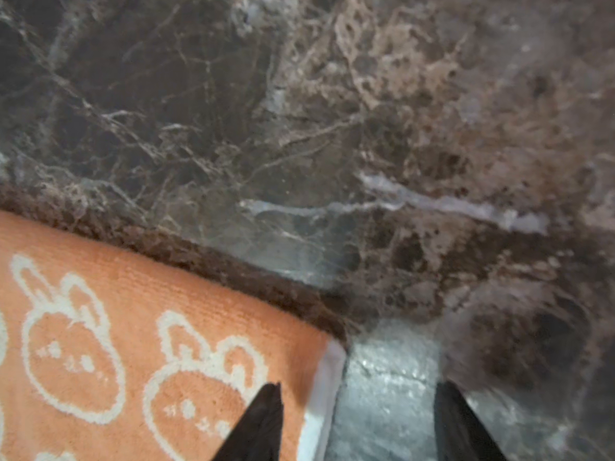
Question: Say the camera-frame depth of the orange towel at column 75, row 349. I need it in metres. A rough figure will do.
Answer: 0.14

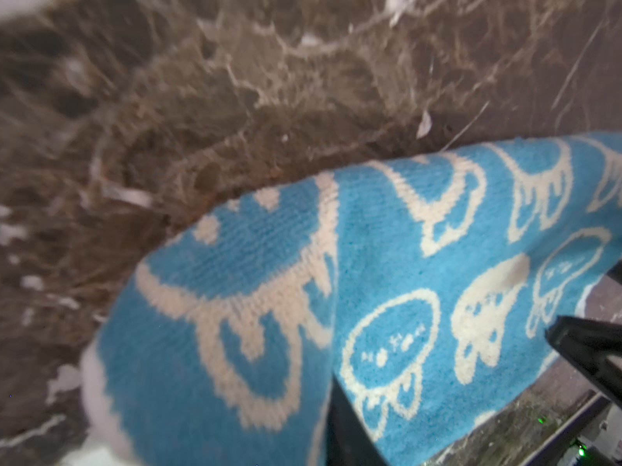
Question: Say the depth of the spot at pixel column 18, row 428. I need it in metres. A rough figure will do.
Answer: 0.06

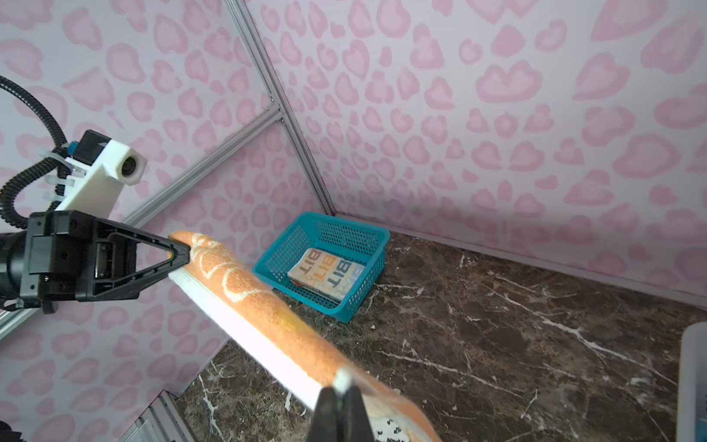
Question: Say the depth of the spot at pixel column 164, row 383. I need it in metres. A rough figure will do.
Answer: 0.76

